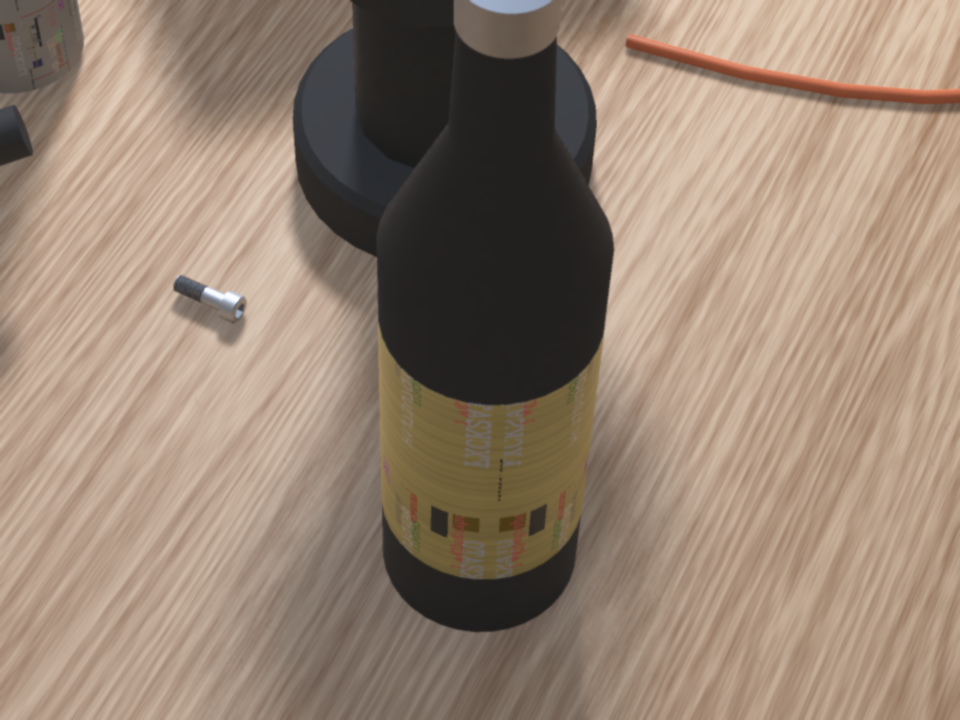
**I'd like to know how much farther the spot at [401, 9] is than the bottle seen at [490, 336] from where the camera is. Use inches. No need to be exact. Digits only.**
6

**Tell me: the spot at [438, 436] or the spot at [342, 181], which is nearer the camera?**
spot at [438, 436]

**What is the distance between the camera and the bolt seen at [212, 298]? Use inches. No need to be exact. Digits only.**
34

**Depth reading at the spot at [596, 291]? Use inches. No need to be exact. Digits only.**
25

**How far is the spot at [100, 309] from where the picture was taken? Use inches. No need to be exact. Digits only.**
34

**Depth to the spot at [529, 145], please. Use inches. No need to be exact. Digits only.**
24

